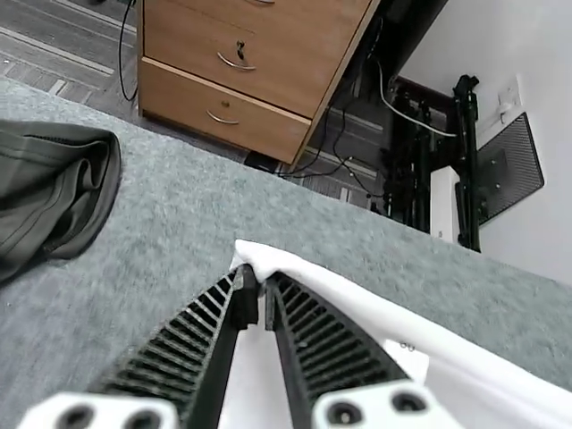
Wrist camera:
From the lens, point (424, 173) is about 133.8 cm away.
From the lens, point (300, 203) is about 36.5 cm away.
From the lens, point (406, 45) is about 149.9 cm away.
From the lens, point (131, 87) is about 125.9 cm away.
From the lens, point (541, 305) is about 37.8 cm away.
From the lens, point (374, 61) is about 168.7 cm away.
